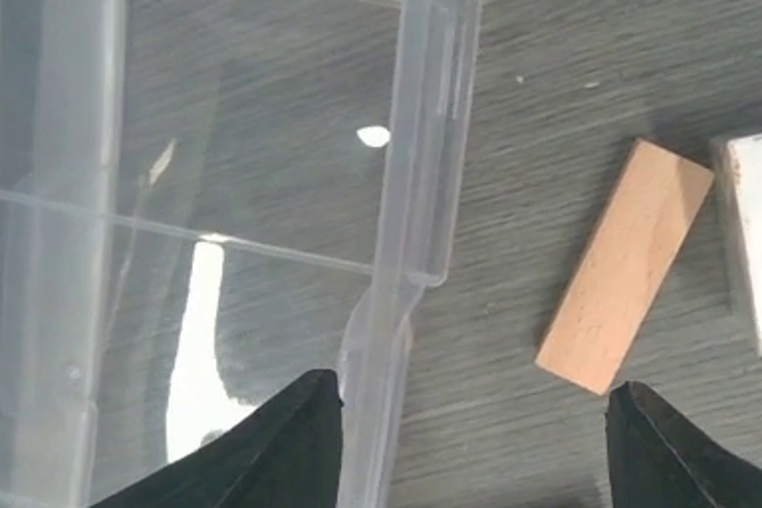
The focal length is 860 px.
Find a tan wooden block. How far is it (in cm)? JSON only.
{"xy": [663, 185], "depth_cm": 24.7}
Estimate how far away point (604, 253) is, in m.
0.253
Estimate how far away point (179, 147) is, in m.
0.278
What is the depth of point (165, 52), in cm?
27.2
